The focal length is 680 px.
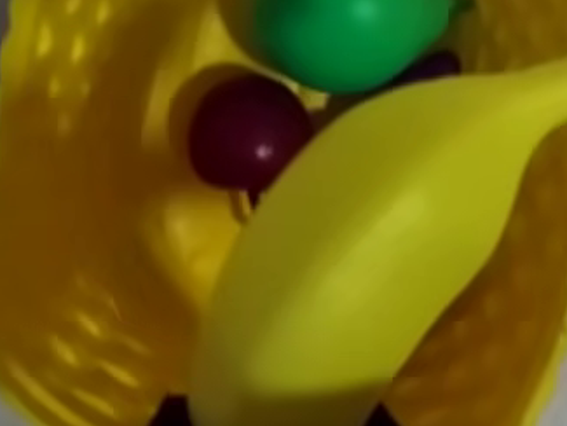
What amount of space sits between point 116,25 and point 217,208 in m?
0.09

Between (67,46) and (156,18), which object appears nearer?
(67,46)

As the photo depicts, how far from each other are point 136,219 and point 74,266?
40 millimetres

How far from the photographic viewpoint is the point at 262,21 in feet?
0.81

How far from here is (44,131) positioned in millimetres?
209

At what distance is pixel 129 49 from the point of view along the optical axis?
10.16 inches

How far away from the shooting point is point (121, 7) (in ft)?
0.80

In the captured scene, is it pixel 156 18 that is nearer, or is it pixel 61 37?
pixel 61 37

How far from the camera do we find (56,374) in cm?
21.4

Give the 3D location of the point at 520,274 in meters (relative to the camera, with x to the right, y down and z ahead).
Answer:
(0.082, 0.021, 0.224)

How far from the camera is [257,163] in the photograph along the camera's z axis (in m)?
0.26

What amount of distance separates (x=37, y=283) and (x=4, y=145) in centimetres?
5.9

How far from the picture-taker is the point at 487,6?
25.2 cm

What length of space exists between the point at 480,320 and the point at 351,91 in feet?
0.32

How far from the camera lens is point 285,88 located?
26.6 centimetres

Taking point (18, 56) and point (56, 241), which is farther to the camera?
point (56, 241)

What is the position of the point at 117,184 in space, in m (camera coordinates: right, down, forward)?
(-0.067, -0.012, 0.268)

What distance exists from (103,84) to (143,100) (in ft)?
0.08

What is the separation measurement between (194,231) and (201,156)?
3.9 cm

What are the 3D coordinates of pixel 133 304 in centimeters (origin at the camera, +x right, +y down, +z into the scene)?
(-6.0, 3.7, 26.6)

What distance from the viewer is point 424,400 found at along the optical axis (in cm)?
23.4
